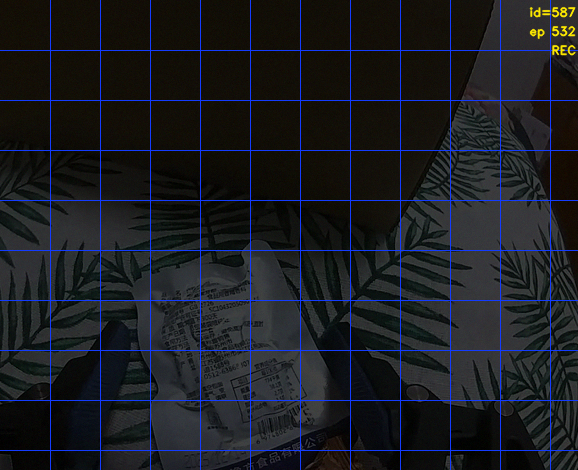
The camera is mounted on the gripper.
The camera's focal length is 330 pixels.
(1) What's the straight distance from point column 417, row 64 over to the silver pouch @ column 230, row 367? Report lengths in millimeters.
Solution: about 119 mm
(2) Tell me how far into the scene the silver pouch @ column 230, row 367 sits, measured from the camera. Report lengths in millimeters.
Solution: about 97 mm
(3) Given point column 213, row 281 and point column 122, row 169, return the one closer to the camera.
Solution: point column 213, row 281
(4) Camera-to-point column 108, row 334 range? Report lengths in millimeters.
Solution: about 91 mm
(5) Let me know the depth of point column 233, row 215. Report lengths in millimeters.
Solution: about 158 mm
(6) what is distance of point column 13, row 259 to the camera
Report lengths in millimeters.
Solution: about 120 mm
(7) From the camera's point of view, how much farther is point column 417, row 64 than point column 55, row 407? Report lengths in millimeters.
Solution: about 39 mm
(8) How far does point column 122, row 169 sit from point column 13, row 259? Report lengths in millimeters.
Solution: about 81 mm
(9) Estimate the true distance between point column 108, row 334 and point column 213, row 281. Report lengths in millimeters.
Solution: about 42 mm
